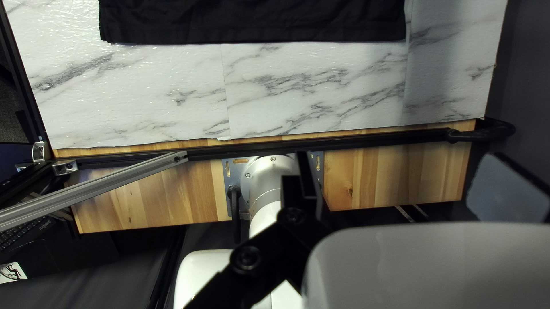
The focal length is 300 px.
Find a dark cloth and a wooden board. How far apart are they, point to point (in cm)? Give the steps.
Dark cloth: pixel (138, 21), depth ≈ 45.6 cm
Wooden board: pixel (405, 174), depth ≈ 58.5 cm
Offset in the image plane ≈ 52.1 cm
Depth offset = 58.5 - 45.6 = 12.9 cm
Straight-line distance = √(offset in the image plane² + depth offset²) = √(52.1² + 12.9²) = 53.7 cm
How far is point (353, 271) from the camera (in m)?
0.069
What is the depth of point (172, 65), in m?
0.484
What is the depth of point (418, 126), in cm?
54.9
